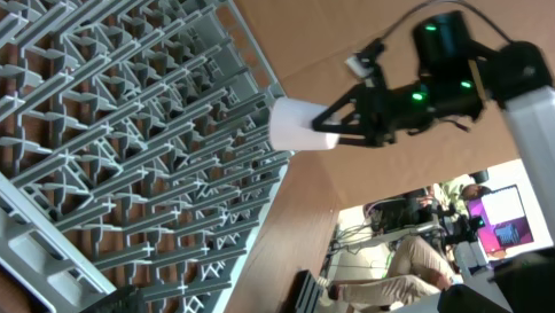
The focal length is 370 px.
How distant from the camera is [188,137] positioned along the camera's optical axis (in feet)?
1.832

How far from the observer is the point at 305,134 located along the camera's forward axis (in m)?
0.496

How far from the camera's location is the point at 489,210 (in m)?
2.585

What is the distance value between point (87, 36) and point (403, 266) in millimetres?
1886

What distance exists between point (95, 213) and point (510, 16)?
0.812 m

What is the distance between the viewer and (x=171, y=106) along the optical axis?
0.542 meters

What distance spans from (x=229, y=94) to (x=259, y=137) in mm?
105

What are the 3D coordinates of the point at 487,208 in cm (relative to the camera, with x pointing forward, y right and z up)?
(258.3, 151.3, -37.0)

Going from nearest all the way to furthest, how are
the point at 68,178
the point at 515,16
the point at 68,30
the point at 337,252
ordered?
1. the point at 68,178
2. the point at 68,30
3. the point at 515,16
4. the point at 337,252

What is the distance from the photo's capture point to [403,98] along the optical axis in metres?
0.463

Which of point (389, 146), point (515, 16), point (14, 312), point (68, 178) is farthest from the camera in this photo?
point (389, 146)

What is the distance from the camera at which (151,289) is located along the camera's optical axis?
391 millimetres

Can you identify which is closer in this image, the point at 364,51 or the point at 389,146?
the point at 364,51

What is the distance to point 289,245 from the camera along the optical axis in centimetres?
73.0

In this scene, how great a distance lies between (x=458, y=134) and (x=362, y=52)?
493 mm

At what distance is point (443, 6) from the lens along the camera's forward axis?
0.759 meters

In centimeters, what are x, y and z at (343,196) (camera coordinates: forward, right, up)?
(102.7, 18.4, -11.2)

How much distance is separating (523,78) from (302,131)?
26.3 centimetres

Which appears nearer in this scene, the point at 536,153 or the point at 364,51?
the point at 536,153

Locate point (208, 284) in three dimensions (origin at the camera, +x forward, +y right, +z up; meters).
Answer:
(0.468, -0.087, -0.162)

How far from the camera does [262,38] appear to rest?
88.6cm

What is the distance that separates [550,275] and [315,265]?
0.479 metres

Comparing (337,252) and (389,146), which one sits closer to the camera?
(389,146)
